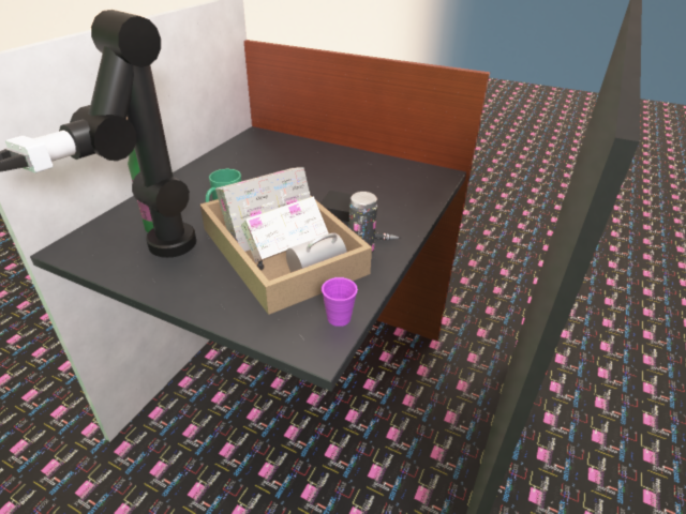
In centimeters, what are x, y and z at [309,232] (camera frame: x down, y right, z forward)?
(-5.5, -7.7, 111.4)

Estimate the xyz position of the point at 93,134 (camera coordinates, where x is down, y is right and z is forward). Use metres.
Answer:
(-0.231, -0.469, 0.905)

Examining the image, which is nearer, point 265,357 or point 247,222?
point 265,357

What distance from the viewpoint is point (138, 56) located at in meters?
0.91

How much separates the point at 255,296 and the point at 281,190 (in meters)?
0.28

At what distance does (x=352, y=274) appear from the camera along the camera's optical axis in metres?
1.09

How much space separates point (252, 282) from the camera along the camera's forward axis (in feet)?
3.41

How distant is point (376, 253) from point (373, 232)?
66mm

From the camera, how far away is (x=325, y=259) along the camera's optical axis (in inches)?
42.15

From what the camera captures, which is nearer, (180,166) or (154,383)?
(180,166)

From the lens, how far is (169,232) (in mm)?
1148

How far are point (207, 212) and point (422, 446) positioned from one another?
104.2 centimetres

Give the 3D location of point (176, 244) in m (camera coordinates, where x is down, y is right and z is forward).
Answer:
(-0.029, -0.396, 1.149)

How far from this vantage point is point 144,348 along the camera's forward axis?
163.1cm

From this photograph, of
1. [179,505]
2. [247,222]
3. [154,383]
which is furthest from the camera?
[154,383]

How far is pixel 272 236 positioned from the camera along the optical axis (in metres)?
1.08

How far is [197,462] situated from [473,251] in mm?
1644

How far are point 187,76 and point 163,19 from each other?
0.574 feet

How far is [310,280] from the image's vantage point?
1029mm

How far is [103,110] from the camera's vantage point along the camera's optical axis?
923 millimetres

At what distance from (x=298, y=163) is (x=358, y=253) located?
625mm

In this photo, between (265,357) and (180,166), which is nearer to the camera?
(265,357)

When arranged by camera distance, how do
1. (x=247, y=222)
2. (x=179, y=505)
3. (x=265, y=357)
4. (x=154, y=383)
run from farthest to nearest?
(x=154, y=383)
(x=179, y=505)
(x=247, y=222)
(x=265, y=357)
